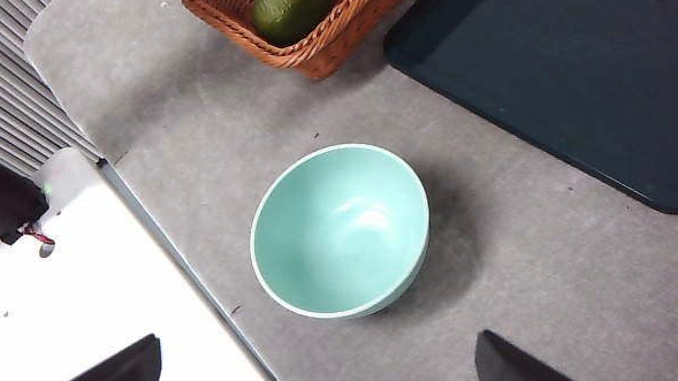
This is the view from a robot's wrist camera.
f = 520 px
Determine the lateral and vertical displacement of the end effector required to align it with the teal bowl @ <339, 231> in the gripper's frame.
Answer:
Right: 1.4 cm, down: 7.0 cm.
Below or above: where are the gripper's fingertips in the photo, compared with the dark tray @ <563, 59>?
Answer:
Below.
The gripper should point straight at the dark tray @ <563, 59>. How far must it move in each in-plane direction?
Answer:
Right: 17.3 cm, up: 4.7 cm.
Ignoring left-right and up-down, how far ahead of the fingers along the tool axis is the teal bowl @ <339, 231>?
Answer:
24.7 cm.
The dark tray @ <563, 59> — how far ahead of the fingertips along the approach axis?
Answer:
28.3 cm.
